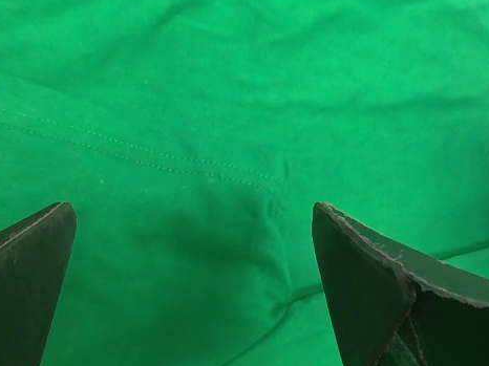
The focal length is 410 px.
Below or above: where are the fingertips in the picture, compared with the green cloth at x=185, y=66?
Below
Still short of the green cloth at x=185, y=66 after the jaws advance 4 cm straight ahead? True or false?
True
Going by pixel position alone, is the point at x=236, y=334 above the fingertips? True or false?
False
